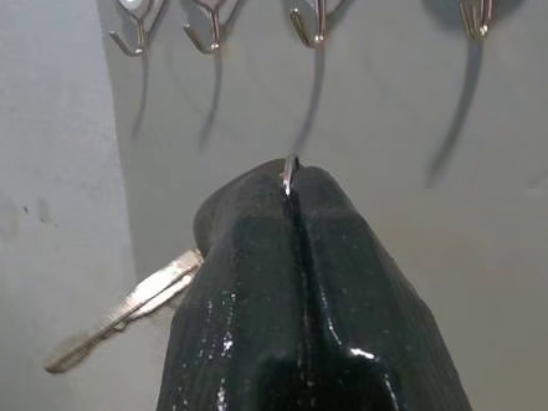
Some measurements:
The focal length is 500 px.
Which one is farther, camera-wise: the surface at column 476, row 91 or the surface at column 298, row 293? the surface at column 476, row 91
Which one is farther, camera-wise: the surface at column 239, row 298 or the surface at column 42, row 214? the surface at column 42, row 214
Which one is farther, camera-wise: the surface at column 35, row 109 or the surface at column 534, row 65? the surface at column 35, row 109
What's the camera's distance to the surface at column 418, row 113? 18.9 centimetres
